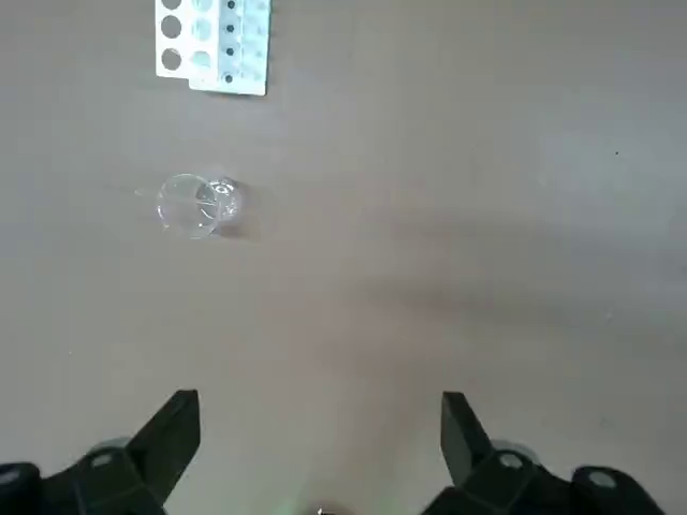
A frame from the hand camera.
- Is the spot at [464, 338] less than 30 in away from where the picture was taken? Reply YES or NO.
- YES
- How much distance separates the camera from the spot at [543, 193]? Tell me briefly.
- The range from the camera to the spot at [543, 193] is 22.0 in.
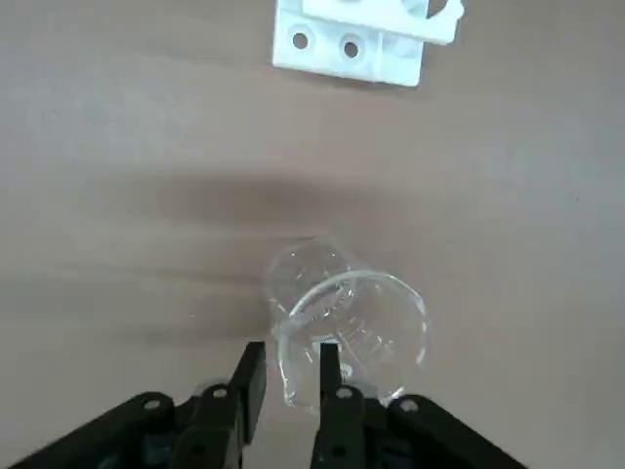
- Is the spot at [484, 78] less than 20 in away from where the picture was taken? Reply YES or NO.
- YES
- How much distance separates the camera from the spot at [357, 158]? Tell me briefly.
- The range from the camera to the spot at [357, 158] is 10.5 in.
